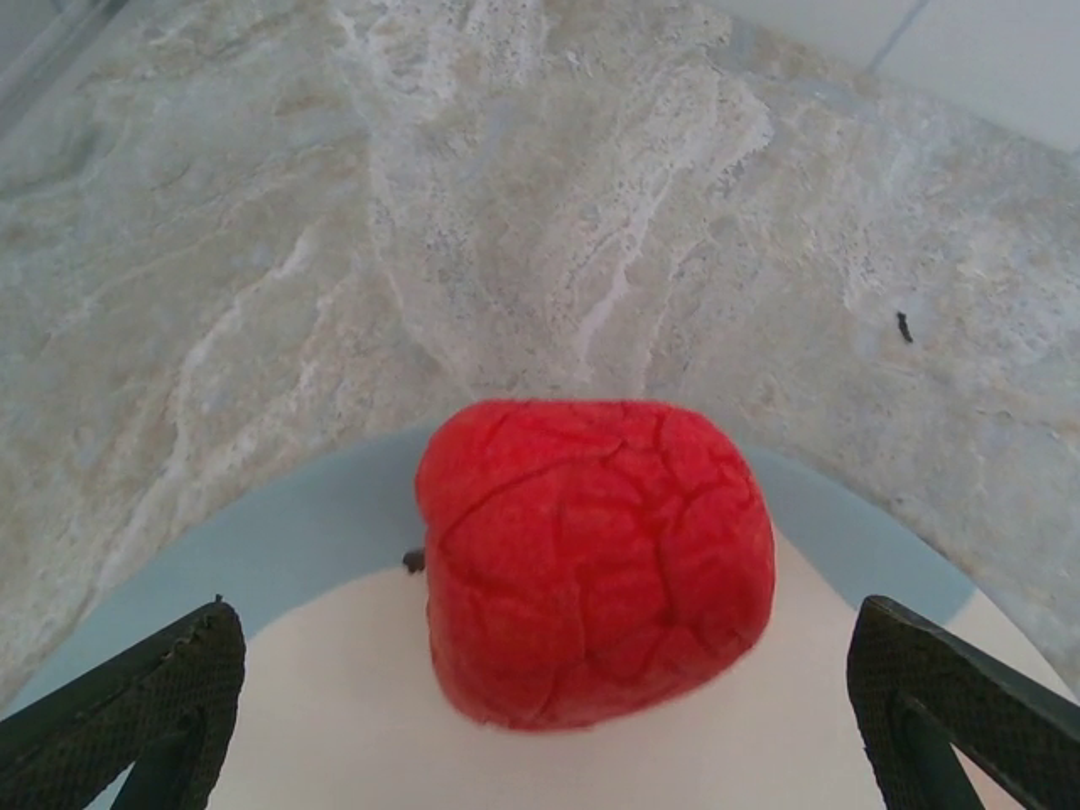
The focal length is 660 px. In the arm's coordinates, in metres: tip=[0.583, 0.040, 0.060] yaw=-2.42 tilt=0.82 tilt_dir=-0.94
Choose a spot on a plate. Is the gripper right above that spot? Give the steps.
Plate: pixel (287, 549)
Going straight down, the gripper lands at: (547, 635)
Error right in the picture ~ -0.052 m
Error up in the picture ~ 0.019 m
Picture right, in the arm's axes = (cos(yaw), sin(yaw)) = (cos(-2.42), sin(-2.42)) = (-0.751, -0.661)
Picture up, in the arm's axes = (-sin(yaw), cos(yaw)) = (0.661, -0.751)
Move = error right * picture right + error up * picture up = -0.052 * (-0.751, -0.661) + 0.019 * (0.661, -0.751) = (0.052, 0.020) m
Goal = tip + move = (0.583, 0.040) + (0.052, 0.020) = (0.635, 0.060) m
Length of the move = sqrt(0.052**2 + 0.020**2) = 0.056 m
Lined up (within 0.02 m)? 0.056 >= 0.02, so no
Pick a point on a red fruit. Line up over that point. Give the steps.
Red fruit: pixel (591, 557)
Going straight down, the gripper lands at: (547, 635)
Error right in the picture ~ 0.006 m
Error up in the picture ~ 0.011 m
Picture right, in the arm's axes = (cos(yaw), sin(yaw)) = (cos(-2.42), sin(-2.42)) = (-0.751, -0.661)
Picture up, in the arm's axes = (-sin(yaw), cos(yaw)) = (0.661, -0.751)
Move = error right * picture right + error up * picture up = 0.006 * (-0.751, -0.661) + 0.011 * (0.661, -0.751) = (0.003, -0.012) m
Goal = tip + move = (0.583, 0.040) + (0.003, -0.012) = (0.586, 0.028) m
Length of the move = sqrt(0.003**2 + (-0.012)**2) = 0.012 m
Lined up before the move (within 0.02 m)? 0.012 < 0.02, so yes
